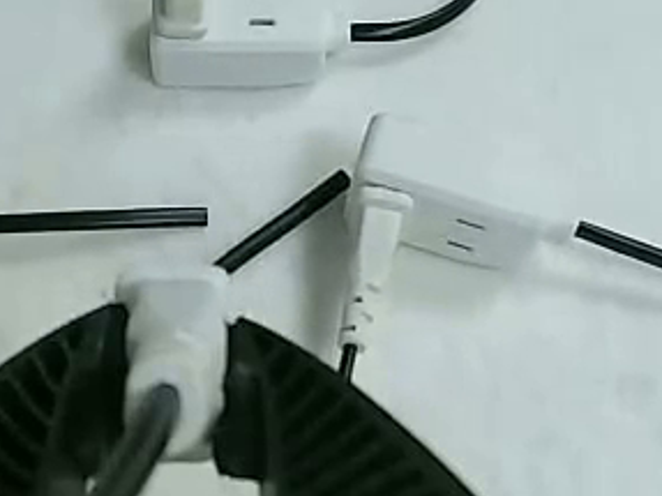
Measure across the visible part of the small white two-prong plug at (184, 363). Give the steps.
True size ≈ 1.2 cm
Opposite edges: (130, 363), (224, 363)
Size in pixels = 224 - 130 = 94 px
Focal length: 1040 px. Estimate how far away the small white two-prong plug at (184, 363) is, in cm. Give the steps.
Distance from the camera = focal length · true size / size in pixels = 1040 · 1.2 / 94 = 13.3 cm
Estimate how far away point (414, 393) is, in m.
0.259
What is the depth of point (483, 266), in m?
0.273
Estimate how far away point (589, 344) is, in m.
0.265
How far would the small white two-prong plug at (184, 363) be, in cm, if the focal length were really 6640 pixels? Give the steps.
Distance from the camera = focal length · true size / size in pixels = 6640 · 1.2 / 94 = 84.8 cm
